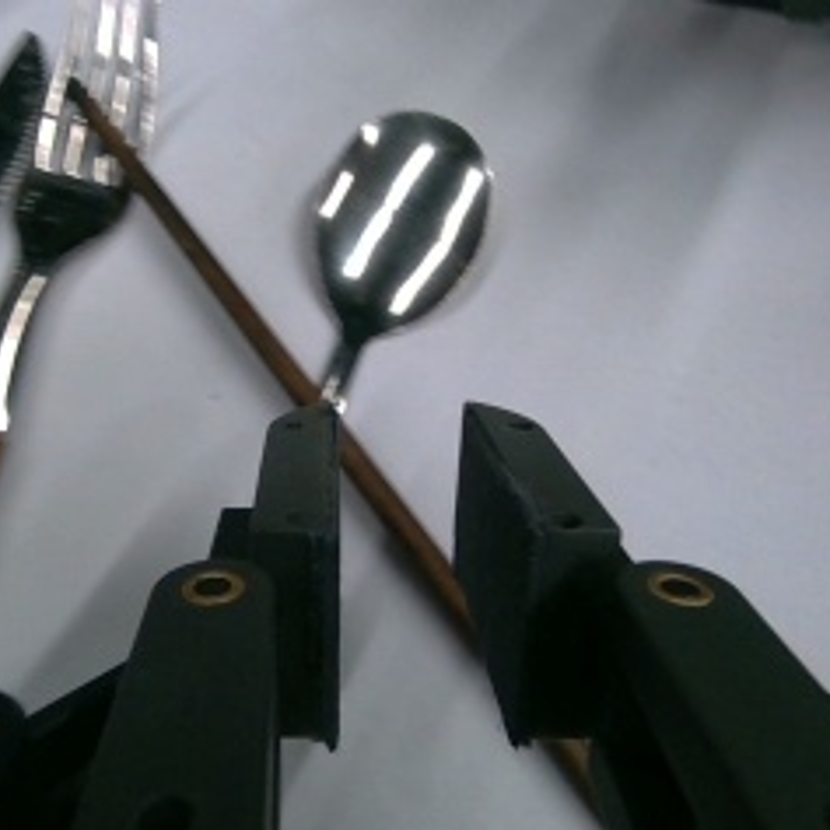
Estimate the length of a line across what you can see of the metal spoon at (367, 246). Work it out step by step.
Physical size ≈ 3.2 cm
Endpoints: (316, 213), (442, 294)
Apparent size = √((442 - 316)² + (294 - 213)²) = 150 px
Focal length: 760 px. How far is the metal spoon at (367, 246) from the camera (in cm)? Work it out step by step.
Depth = focal length × physical size / apparent size = 760 × 3.2 / 150 = 16.2 cm
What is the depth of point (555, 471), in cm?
8.3
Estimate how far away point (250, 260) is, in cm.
16.1
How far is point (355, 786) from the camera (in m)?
0.115
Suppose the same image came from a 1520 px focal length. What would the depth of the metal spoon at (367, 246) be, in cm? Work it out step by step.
Depth = focal length × physical size / apparent size = 1520 × 3.2 / 150 = 32.4 cm
